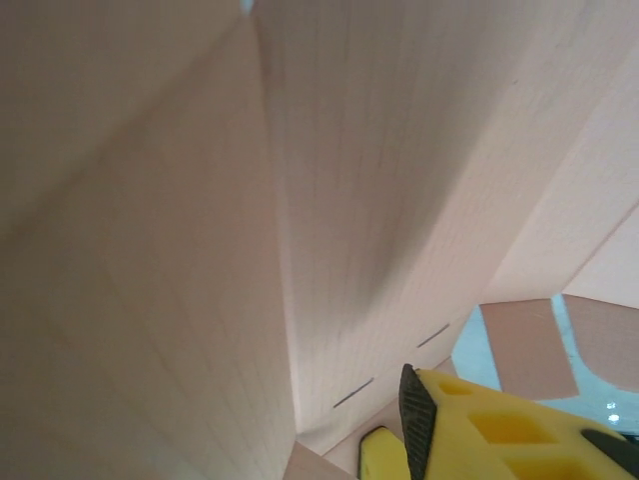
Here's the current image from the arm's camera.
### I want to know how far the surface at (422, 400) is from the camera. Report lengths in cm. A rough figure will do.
7 cm

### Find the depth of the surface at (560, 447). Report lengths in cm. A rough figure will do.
6 cm

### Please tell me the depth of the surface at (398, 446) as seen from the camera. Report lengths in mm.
192 mm

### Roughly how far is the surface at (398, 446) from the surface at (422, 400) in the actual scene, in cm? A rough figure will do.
14 cm

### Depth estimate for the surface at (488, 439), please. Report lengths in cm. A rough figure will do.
7 cm

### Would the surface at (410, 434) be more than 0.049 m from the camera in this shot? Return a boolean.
True

